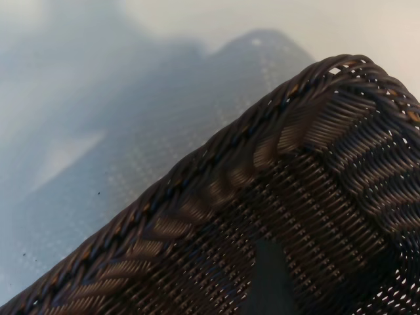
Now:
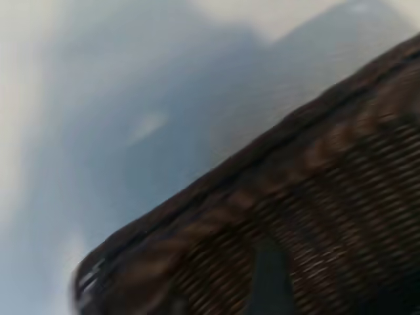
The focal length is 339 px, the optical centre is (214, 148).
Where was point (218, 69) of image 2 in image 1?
[155, 90]
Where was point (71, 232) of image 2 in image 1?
[6, 268]
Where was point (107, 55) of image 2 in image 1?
[38, 79]
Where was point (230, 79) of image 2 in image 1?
[168, 99]
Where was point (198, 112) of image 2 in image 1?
[137, 134]
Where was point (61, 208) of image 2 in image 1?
out of view
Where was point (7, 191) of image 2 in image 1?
out of view
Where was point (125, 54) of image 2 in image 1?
[57, 78]
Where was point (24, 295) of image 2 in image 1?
out of view
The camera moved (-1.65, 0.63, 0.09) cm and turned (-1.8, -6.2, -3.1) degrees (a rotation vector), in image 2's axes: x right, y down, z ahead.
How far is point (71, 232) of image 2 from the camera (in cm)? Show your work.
Match in image 1: (6, 268)
Lens distortion: small
Without the rotation = (6, 268) rotated by (1.8, 6.2, 3.1) degrees = (50, 240)
Disparity in x = 50 − 71 = -21 px
Pixels from centre = 50 − 214 = -164 px
Depth = (focal length × move right − pixels from centre × move ahead) ÷ disparity = (339 × (-1.65) − (-164) × 0.09) ÷ (-21) = (-559.35 − (-14.76)) ÷ (-21) = -544.59 ÷ (-21) = 25.9 cm
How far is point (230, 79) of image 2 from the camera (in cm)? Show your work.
Match in image 1: (168, 99)
Lens distortion: small
Without the rotation = (168, 99) rotated by (1.8, 6.2, 3.1) degrees = (208, 87)
Disparity in x = 208 − 230 = -22 px
Pixels from centre = 208 − 214 = -6 px
Depth = (focal length × move right − pixels from centre × move ahead) ÷ disparity = (339 × (-1.65) − (-6) × 0.09) ÷ (-22) = (-559.35 − (-0.54)) ÷ (-22) = -558.81 ÷ (-22) = 25.4 cm
